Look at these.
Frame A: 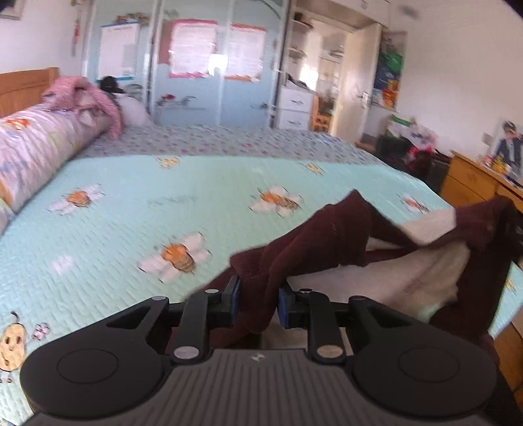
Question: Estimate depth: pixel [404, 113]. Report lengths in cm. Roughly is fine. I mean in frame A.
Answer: Approximately 208 cm.

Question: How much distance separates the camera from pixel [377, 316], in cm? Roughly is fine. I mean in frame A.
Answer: Estimated at 8 cm.

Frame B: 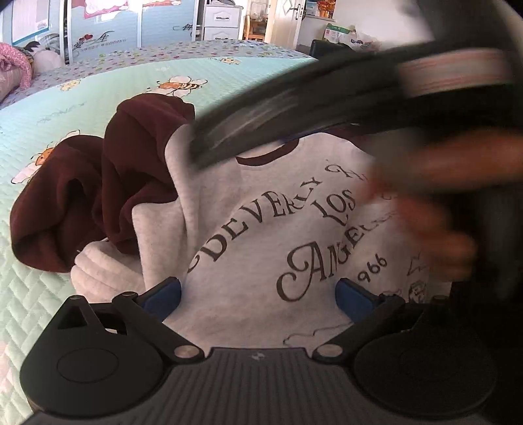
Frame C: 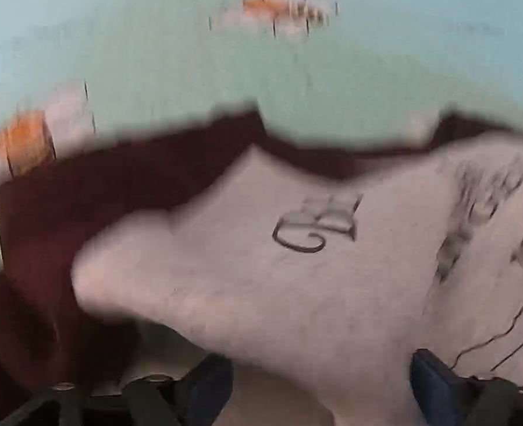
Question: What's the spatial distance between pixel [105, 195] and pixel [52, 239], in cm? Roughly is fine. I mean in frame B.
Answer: Just about 7 cm.

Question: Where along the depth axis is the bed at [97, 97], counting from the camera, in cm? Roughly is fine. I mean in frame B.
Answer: It's about 42 cm away.

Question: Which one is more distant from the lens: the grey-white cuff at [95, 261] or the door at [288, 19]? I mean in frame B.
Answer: The door is more distant.

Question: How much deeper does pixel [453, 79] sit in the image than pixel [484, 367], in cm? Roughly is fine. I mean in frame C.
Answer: About 25 cm.

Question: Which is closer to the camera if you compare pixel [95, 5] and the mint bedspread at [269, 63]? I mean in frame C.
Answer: Should be the mint bedspread at [269, 63].

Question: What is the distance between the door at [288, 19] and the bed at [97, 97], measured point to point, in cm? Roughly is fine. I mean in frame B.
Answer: Around 272 cm.

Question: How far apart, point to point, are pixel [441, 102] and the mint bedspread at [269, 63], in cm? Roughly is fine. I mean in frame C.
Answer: The distance is about 16 cm.

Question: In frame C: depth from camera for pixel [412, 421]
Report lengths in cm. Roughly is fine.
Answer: About 13 cm from the camera.

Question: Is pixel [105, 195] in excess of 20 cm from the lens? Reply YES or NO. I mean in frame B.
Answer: NO

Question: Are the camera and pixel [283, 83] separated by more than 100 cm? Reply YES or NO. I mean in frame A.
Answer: YES

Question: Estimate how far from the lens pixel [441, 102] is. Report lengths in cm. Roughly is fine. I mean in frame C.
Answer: Roughly 36 cm from the viewpoint.

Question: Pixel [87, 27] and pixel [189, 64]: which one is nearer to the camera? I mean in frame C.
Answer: Pixel [189, 64] is nearer the lens.

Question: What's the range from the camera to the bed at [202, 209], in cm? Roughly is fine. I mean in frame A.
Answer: 58 cm.

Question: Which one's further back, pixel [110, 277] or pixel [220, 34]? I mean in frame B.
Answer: pixel [220, 34]

